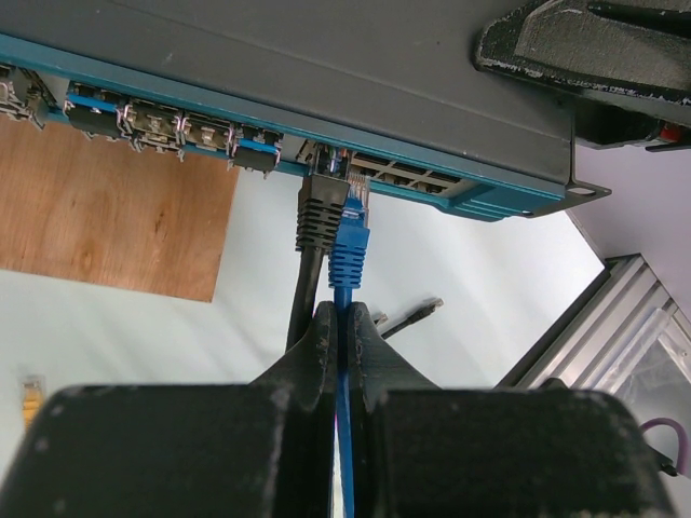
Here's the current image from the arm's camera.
How far off is point (166, 199) from whoever took this picture?
Answer: 38.6 cm
Which is nearer in depth, point (569, 323) or point (419, 357)?
Answer: point (419, 357)
Find the distance between point (419, 357) and point (550, 18).
Answer: 36.2 cm
Depth of point (283, 58) from the viewer?
Answer: 11.8 cm
How far from the camera would you say point (550, 18) is?
Answer: 13.1 cm
Quick one: depth of point (99, 482)?
Answer: 3.0 cm
Measure how far point (283, 58) and point (569, 323) are from each other.
Answer: 50.7 cm
At what distance from the camera does point (71, 243) appear?
Answer: 35.9 cm
